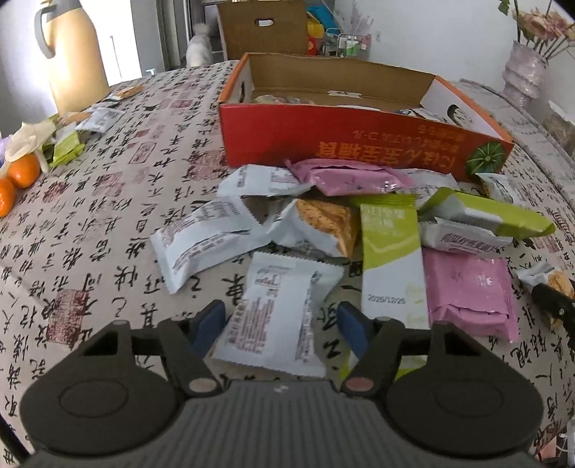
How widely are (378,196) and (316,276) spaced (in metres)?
0.089

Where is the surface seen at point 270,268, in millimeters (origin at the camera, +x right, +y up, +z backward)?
(-8, -17, -163)

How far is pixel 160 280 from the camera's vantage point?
0.178 meters

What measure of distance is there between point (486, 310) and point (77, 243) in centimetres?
33.4

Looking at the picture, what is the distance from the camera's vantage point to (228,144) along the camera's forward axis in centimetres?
23.3

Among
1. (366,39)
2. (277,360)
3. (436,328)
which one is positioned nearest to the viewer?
(436,328)

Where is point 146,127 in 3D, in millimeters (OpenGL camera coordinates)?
(-197, 164, -328)

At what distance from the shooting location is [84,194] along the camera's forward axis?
23.8cm

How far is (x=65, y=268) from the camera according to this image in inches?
7.00

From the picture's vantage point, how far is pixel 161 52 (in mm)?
2441

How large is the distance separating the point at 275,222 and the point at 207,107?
28.2 centimetres

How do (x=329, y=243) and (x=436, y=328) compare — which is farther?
(x=329, y=243)

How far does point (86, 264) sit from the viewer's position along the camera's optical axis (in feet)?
0.598

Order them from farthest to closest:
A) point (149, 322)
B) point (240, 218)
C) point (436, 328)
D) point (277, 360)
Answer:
point (240, 218) > point (149, 322) > point (277, 360) > point (436, 328)

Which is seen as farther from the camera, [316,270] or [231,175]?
[231,175]

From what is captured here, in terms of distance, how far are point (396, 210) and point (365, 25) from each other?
222.1 centimetres

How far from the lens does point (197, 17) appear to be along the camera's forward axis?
119.55 inches

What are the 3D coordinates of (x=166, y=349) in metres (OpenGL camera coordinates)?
(-0.037, -0.034, -0.074)

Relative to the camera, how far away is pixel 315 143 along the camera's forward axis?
0.762ft

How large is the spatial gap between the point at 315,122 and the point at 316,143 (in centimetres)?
2.3

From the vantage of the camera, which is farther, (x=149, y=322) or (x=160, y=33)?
(x=160, y=33)

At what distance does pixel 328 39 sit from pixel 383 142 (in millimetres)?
2207

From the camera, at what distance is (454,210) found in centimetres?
17.4
